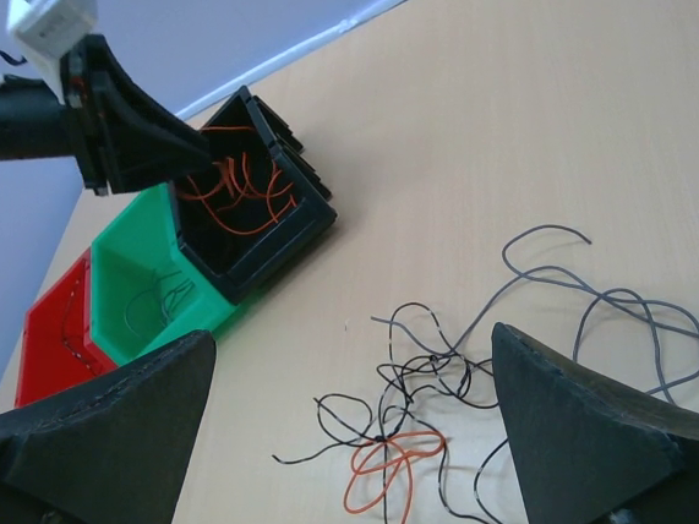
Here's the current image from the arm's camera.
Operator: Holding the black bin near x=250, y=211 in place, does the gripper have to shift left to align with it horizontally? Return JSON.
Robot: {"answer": true}
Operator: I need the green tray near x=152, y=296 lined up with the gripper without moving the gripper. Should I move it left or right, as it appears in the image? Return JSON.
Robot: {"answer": "right"}
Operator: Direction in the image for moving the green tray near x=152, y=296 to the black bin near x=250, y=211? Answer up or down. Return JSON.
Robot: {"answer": "up"}
